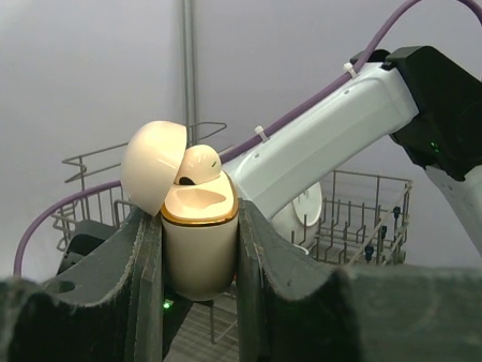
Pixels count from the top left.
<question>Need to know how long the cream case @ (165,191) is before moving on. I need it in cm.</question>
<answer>Approximately 5.1 cm</answer>
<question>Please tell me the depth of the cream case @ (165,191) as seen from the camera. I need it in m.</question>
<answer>Approximately 0.110 m</answer>
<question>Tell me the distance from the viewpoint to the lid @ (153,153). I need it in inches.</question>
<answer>Approximately 4.2 in</answer>
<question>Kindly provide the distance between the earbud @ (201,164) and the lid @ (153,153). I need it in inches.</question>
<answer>Approximately 0.8 in</answer>
